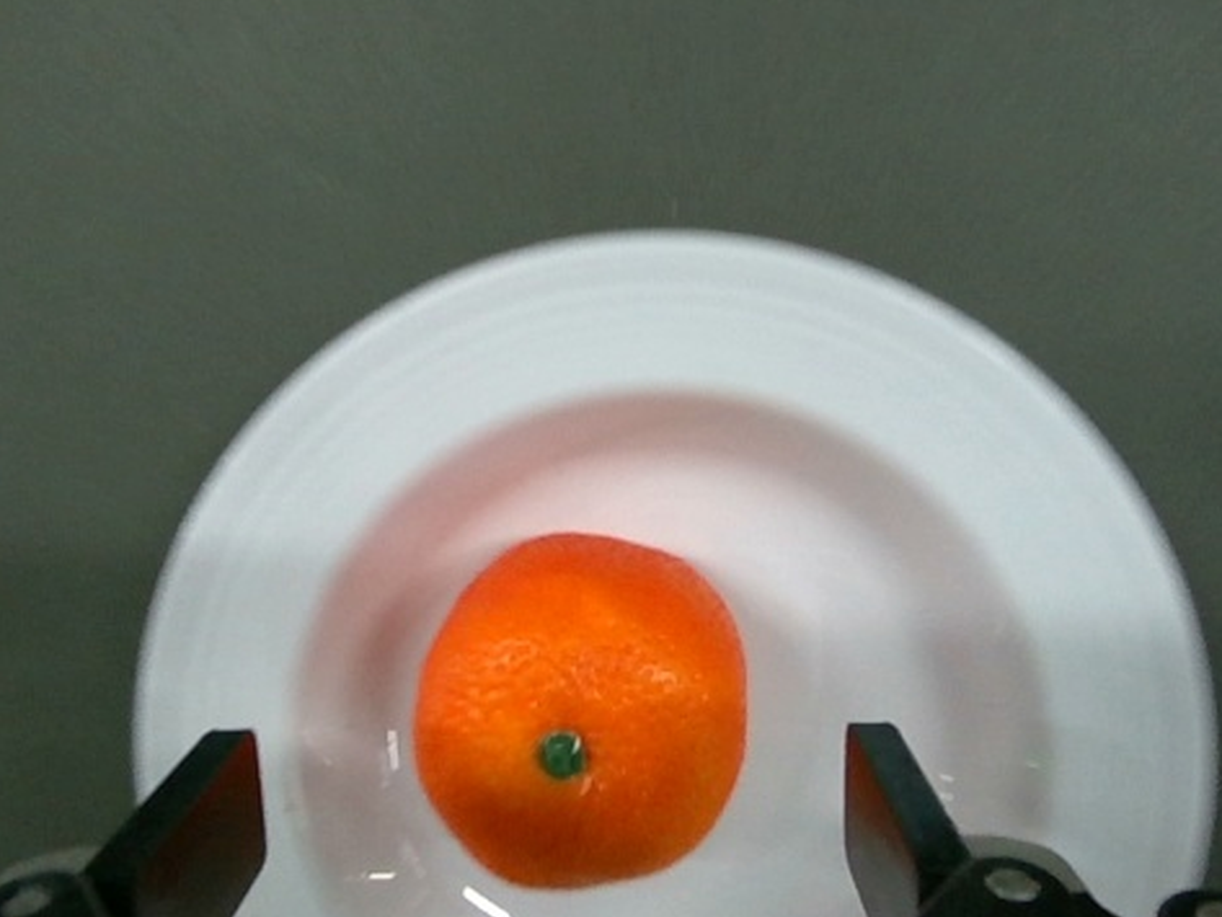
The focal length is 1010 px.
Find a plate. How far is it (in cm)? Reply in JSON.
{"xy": [1026, 481], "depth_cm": 19.9}
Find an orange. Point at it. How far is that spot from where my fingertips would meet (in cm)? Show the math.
Where the fingertips would meet: at (557, 792), depth ≈ 16.4 cm
Orange: at (582, 706), depth ≈ 17.2 cm
Forward = object depth − fingertip depth = 17.2 − 16.4 = 0.8 cm
Right of the fingertips ≈ 0.4 cm
Down from the fingertips ≈ -1.2 cm
Straight-line distance = √(forward² + right² + down²) = √(0.8² + 0.4² + (-1.2)²) = 1.5 cm
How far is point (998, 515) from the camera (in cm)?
20.1
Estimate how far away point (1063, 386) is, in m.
0.221
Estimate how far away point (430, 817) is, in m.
0.227
